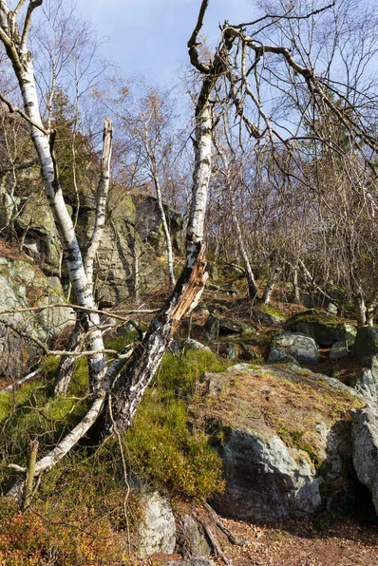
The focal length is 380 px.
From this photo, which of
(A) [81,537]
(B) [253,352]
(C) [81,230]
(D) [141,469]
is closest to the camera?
(A) [81,537]

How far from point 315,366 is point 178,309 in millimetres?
5240

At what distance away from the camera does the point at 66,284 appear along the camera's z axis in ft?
40.0

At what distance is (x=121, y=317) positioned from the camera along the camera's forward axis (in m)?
4.16

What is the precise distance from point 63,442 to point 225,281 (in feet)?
39.1

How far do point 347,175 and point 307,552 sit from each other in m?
4.24

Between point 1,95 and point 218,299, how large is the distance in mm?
10063

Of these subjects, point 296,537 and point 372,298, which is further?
point 372,298

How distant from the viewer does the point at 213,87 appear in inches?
164

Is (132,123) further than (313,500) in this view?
Yes

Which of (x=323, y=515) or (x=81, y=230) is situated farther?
(x=81, y=230)

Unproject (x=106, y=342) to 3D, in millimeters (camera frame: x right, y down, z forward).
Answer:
(-1832, 1323, 8390)

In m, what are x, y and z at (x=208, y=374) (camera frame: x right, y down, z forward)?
(0.33, 1.53, 6.29)

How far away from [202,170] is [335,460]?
4.25 m

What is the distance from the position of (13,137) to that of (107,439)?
10569 mm

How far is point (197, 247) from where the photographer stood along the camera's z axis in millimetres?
4453

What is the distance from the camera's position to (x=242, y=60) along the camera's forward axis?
364 cm

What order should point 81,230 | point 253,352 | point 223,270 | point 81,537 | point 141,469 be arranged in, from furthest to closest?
1. point 223,270
2. point 81,230
3. point 253,352
4. point 141,469
5. point 81,537

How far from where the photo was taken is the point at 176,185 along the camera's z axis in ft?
65.3

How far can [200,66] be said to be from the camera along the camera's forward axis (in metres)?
4.34

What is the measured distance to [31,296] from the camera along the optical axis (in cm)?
937

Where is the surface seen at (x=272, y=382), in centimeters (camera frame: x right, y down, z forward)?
(140, 167, 633)

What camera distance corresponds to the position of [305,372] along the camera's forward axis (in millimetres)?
6906
